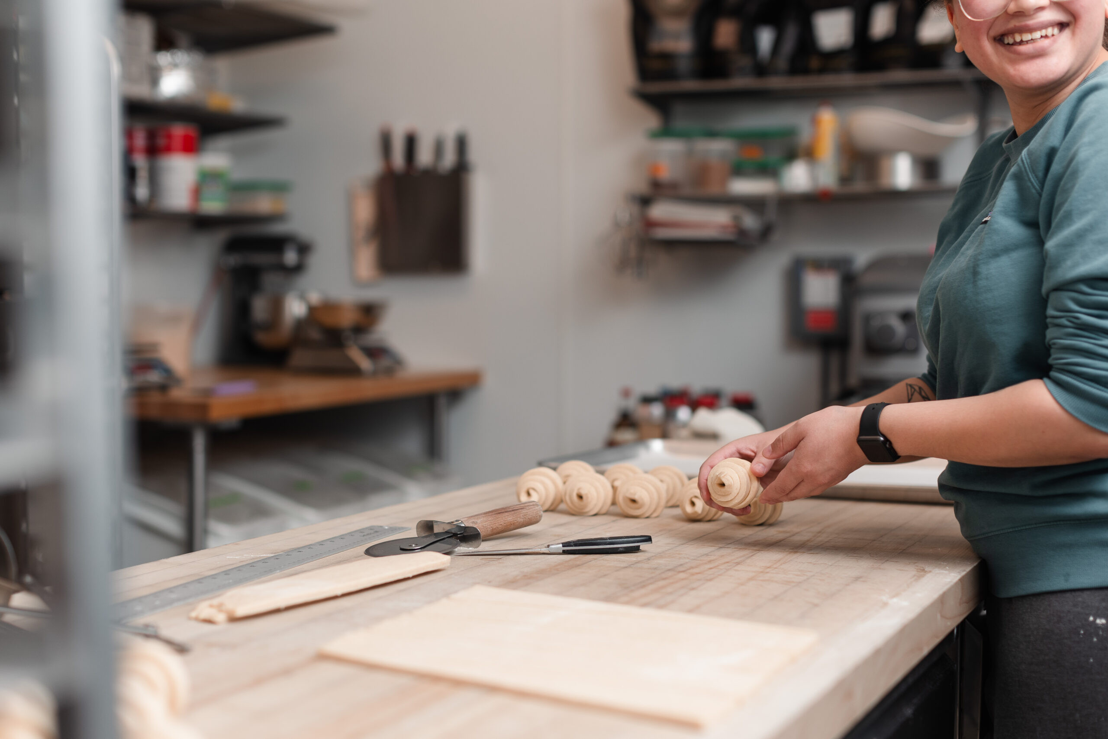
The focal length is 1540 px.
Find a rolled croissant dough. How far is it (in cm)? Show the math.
Position in the image: (583, 652)
Opposite edges: (323, 645), (812, 645)
Apparent span = 812 - 323 = 489 px
True span ≈ 35.6 cm
Depth = focal length · true span / apparent span = 1540 · 35.6 / 489 = 112.1 cm
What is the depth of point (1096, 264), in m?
1.233
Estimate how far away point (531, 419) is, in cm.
368.5
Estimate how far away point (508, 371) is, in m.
3.708
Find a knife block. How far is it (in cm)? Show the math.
Position in the image: (422, 222)
Opposite edges: (422, 172), (422, 272)
Apparent span = 272 - 172 = 100 px
True span ≈ 24.6 cm
Depth = focal length · true span / apparent span = 1540 · 24.6 / 100 = 378.8 cm
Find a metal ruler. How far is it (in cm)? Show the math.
Position in the image: (249, 573)
Opposite edges: (112, 615), (407, 529)
Apparent span = √((407 - 112)² + (615 - 529)²) = 307 px
True span ≈ 26.4 cm
Depth = focal length · true span / apparent span = 1540 · 26.4 / 307 = 132.4 cm
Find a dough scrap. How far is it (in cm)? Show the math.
Position in the image: (315, 585)
Opposite edges: (188, 614), (448, 556)
Apparent span = √((448 - 188)² + (614 - 556)²) = 266 px
True span ≈ 21.7 cm
Depth = focal length · true span / apparent span = 1540 · 21.7 / 266 = 125.6 cm
